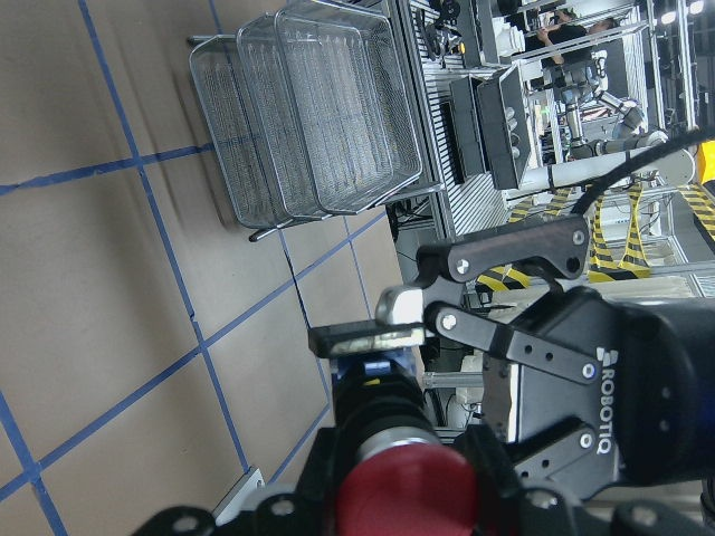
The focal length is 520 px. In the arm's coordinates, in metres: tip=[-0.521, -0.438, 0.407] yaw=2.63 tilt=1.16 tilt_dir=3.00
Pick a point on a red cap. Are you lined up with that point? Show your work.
Red cap: at (413, 490)
Where the gripper would land, going straight down: (400, 455)
Offset right in the image: about -0.030 m (measured parallel to the ground, though from here the point appears right of the landing spot)
Offset up in the image: about -0.004 m
Image right, in the arm's axes = (cos(yaw), sin(yaw)) = (cos(2.63), sin(2.63)) = (-0.872, 0.490)
Image up, in the arm's axes = (-sin(yaw), cos(yaw)) = (-0.490, -0.872)
Move = offset right * image right + offset up * image up = -0.030 * (-0.872, 0.490) + (-0.004) * (-0.490, -0.872) = (0.028, -0.011) m
Goal = tip + move = (-0.521, -0.438) + (0.028, -0.011) = (-0.493, -0.449) m
Distance to move = sqrt(0.028^2 + (-0.011)^2) = 0.030 m
Lined up (within 0.02 m)? 0.030 >= 0.02, so no
